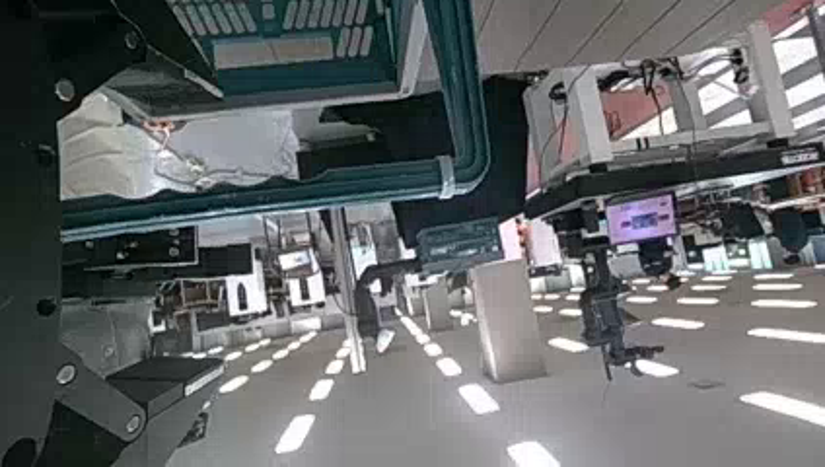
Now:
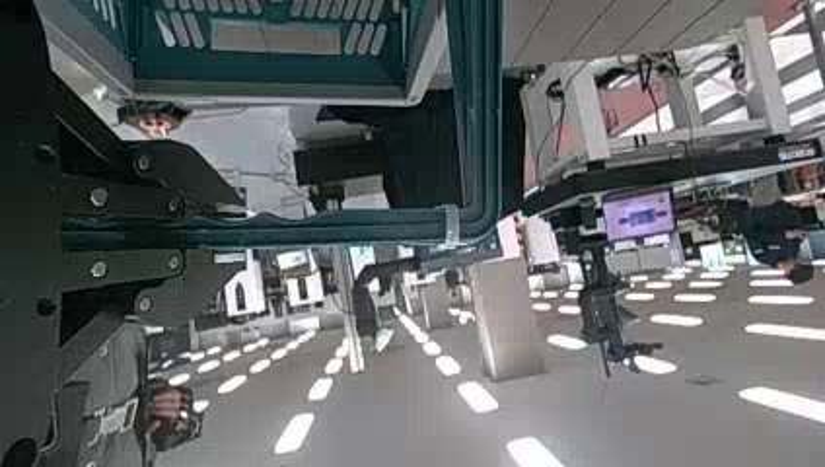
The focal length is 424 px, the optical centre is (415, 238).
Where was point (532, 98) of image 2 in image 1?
[535, 100]
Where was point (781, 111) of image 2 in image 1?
[784, 115]
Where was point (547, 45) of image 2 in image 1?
[551, 50]
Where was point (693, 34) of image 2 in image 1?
[697, 39]
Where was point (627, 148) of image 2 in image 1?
[630, 151]
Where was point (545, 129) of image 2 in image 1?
[548, 131]
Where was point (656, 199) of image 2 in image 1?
[658, 202]
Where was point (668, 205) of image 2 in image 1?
[670, 208]
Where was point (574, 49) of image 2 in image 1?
[578, 55]
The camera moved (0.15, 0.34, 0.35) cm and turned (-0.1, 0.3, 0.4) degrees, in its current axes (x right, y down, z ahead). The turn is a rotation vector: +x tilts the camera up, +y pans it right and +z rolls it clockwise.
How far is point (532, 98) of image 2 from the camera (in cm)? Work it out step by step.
Match in image 1: (535, 100)
Lens distortion: small
With the camera's turn undone = (535, 100) rotated by (0.1, -0.3, -0.4) degrees = (532, 99)
Shift in y = 99 - 98 = 1 px, too small to triangulate
Estimated depth ≈ 214.6 cm
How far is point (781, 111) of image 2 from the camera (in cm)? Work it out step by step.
Match in image 1: (784, 115)
Lens distortion: small
With the camera's turn undone = (784, 115) rotated by (0.1, -0.3, -0.4) degrees = (779, 112)
Shift in x = 779 - 781 = -2 px, too small to triangulate
Estimated depth ≈ 176.0 cm
